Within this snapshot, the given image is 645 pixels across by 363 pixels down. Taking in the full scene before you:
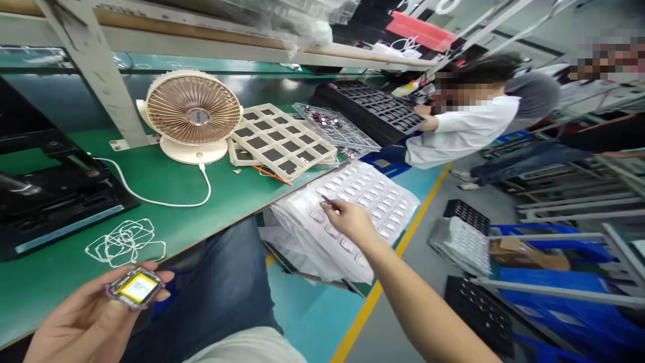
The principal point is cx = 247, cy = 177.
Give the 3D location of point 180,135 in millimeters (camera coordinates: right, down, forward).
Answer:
(-125, -105, 299)

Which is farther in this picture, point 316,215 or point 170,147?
point 316,215

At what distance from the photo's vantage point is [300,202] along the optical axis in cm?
48.3

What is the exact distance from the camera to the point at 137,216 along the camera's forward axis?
0.28 m

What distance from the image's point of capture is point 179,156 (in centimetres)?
35.9

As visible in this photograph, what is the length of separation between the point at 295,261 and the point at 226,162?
2.917 ft

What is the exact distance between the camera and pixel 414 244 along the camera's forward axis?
4.532 ft

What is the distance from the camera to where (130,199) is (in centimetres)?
28.1

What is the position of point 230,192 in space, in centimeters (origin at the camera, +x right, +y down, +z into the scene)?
(-3.7, 4.4, 34.9)

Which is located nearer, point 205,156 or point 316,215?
point 205,156

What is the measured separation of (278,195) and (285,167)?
0.308 feet

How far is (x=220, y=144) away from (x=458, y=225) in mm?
2441

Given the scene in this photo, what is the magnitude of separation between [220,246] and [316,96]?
35.85 inches

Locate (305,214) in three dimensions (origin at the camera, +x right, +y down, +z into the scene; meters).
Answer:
(0.167, 0.142, 0.461)

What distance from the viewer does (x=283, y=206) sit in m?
0.48

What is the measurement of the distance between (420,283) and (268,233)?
702 mm

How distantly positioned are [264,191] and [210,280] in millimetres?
317

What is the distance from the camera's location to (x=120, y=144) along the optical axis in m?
0.35

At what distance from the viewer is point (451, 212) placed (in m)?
1.76

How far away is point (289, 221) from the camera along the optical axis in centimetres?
51.6
